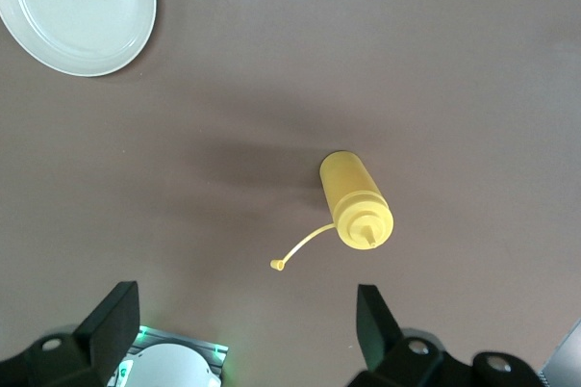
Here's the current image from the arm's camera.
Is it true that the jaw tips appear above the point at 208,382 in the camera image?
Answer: Yes
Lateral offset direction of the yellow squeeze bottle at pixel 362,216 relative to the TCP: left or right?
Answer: Right
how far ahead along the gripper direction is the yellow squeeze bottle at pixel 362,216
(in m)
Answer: 0.226 m
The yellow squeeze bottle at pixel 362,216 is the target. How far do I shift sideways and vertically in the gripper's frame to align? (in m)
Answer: 0.104 m to the right, 0.028 m down
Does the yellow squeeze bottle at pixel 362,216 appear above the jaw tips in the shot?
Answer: Yes
